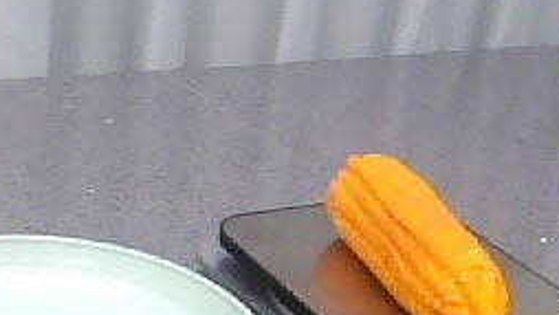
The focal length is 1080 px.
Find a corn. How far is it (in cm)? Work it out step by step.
Position in the image: (392, 216)
Opposite edges: (382, 281), (457, 216)
Size in pixels = √((457 - 382)² + (281 - 216)²) = 99 px
Actual size ≈ 4.5 cm
Depth = focal length × actual size / size in pixels = 1080 × 4.5 / 99 = 49.1 cm
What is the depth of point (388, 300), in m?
0.490
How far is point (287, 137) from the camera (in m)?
0.758
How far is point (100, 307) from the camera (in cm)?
49.9
